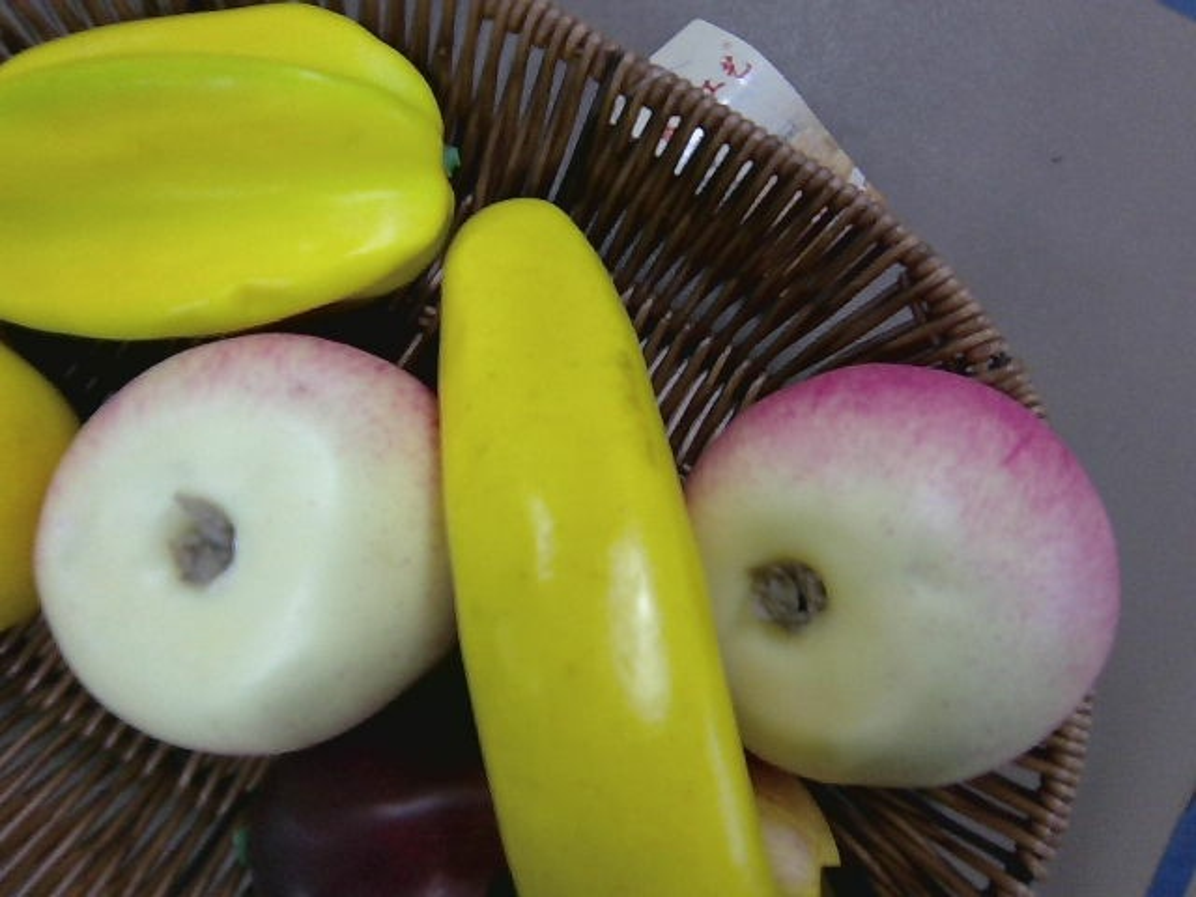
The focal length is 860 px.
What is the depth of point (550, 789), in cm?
11.7
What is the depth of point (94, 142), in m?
0.154
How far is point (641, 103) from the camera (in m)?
0.184
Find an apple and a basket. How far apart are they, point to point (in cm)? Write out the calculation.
Apple: at (907, 546), depth ≈ 13.6 cm
Basket: at (767, 275), depth ≈ 20.3 cm
Gap in the image plane ≈ 5.6 cm
Depth gap = 20.3 - 13.6 = 6.7 cm
Distance = sqrt(gap in the image plane^2 + depth gap^2) = sqrt(5.6^2 + 6.7^2) = 8.7 cm
